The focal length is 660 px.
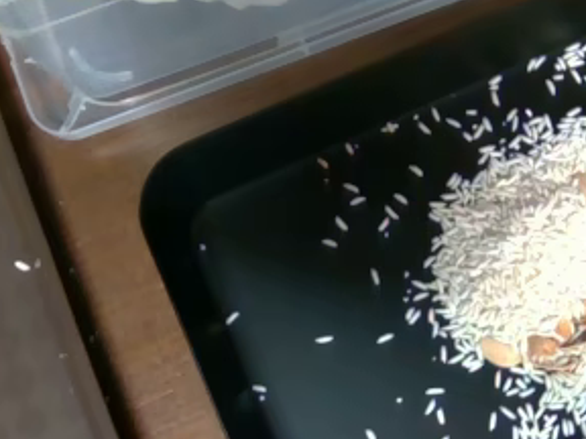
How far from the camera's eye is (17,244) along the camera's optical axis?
0.918 feet

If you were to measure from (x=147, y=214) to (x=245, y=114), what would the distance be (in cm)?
6.1

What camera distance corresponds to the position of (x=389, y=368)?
25.4 centimetres

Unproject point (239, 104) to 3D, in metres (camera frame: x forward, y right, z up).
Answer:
(0.286, -0.023, 0.048)

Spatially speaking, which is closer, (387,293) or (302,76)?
(387,293)

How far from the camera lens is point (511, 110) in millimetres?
276

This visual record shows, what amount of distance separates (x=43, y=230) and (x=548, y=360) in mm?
212

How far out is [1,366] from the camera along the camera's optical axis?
26.8 cm

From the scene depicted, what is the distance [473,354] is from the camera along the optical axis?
253 mm

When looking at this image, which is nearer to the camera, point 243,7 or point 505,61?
point 243,7

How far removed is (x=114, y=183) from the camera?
0.28 meters

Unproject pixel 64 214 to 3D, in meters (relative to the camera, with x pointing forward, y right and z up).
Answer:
(0.281, -0.096, 0.002)

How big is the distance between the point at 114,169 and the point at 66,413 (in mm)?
102

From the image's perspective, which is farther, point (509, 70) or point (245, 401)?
point (509, 70)

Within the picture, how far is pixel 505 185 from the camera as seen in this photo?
0.877ft

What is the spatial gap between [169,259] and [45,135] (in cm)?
8.1

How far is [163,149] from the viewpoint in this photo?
0.28 meters

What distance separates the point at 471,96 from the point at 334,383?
0.431 ft

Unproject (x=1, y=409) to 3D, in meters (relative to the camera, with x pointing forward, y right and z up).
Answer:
(0.263, -0.118, -0.077)

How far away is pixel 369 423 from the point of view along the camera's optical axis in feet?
0.82

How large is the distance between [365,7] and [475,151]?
7.6cm
